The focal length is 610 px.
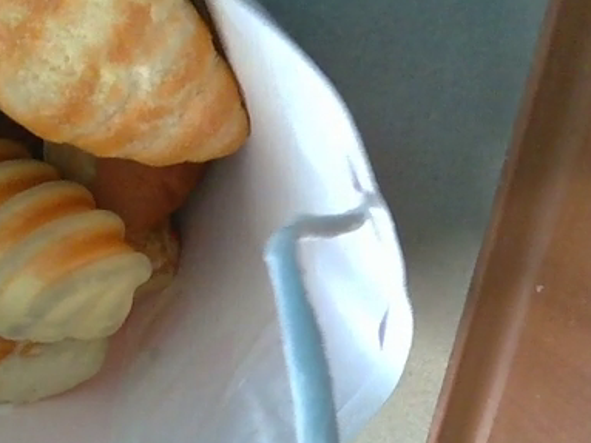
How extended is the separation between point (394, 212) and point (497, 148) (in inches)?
1.65

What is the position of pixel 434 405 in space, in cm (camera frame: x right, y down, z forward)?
(4.1, 5.4, 17.3)

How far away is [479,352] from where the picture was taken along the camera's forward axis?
155mm

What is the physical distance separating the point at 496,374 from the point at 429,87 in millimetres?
84

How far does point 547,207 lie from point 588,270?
0.71 inches

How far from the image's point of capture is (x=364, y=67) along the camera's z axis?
0.667 ft

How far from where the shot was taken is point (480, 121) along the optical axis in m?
0.163

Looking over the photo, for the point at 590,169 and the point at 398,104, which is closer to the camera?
the point at 590,169

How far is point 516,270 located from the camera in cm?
14.8

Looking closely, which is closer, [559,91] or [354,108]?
[559,91]

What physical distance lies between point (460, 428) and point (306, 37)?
14.9 centimetres

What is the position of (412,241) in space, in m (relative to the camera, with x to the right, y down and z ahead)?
(0.035, 0.006, 0.183)

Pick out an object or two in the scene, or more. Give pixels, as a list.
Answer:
- golden ridged croissant [45, 13]

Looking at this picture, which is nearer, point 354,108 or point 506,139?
point 506,139

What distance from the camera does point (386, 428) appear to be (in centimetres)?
19.0

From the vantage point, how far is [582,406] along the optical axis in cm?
13.3

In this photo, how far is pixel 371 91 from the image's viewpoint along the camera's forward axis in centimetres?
20.1

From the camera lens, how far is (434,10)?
7.02 inches
